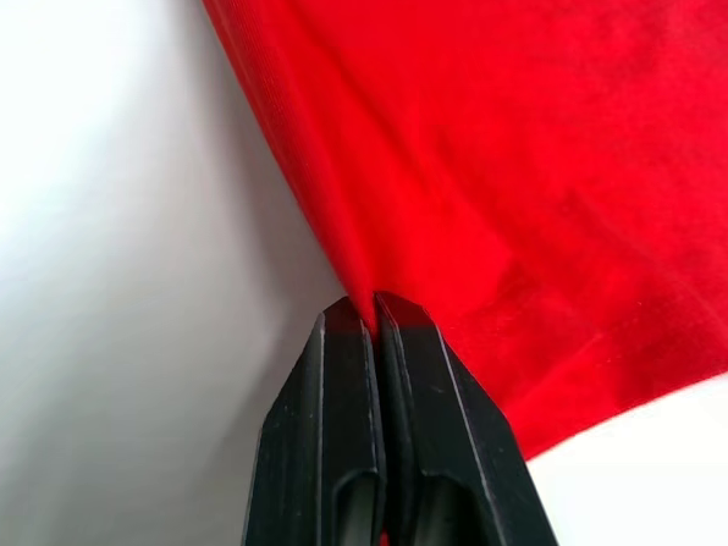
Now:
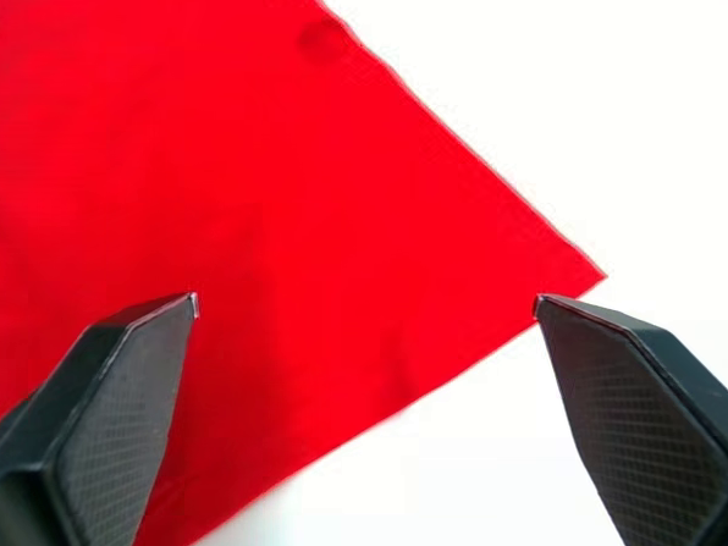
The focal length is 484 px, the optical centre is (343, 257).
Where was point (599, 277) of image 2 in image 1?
out of view
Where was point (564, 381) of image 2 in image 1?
on the gripper
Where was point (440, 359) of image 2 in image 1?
out of view
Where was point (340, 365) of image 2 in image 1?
[656, 279]
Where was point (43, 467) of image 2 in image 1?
on the gripper
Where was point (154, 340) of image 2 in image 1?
on the gripper
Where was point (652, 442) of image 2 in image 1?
on the gripper
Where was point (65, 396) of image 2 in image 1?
on the gripper
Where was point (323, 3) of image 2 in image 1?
out of view
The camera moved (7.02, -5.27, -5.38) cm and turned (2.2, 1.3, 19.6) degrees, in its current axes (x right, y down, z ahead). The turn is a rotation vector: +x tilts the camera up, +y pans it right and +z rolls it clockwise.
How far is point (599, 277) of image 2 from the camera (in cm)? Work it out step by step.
In image 1: out of view, so can't triangulate
Depth by eye ≈ 19.5 cm
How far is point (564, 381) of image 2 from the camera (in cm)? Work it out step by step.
In image 1: it moves with the camera, so can't triangulate
Depth by eye ≈ 9.0 cm
